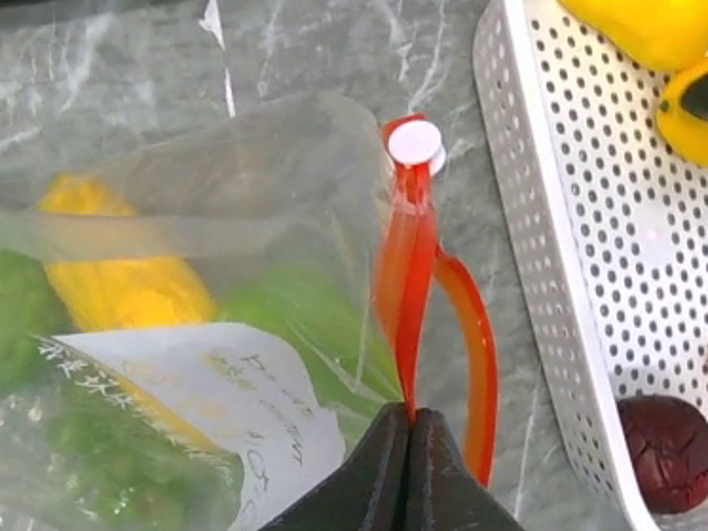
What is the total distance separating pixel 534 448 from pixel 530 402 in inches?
1.01

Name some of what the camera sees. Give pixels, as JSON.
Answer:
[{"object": "clear zip-top bag", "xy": [128, 332]}]

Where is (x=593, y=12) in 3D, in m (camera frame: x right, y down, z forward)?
(0.132, -0.139, 0.408)

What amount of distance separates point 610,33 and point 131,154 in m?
0.262

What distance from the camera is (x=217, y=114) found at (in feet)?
1.216

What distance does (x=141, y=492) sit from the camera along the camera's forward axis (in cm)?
31.9

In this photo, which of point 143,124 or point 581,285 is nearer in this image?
point 581,285

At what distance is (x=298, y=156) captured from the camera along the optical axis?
37.8 cm

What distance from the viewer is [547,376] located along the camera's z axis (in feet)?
1.284

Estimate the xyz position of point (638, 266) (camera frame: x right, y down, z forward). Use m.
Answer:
(0.170, 0.000, 0.431)

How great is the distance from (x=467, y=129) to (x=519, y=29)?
90 mm

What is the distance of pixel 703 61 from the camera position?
402 mm

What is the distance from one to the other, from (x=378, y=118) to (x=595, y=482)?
0.221 meters

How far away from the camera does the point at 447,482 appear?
9.9 cm

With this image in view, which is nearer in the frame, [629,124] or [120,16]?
[120,16]

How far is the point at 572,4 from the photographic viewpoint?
416 millimetres

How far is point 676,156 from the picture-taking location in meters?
0.445
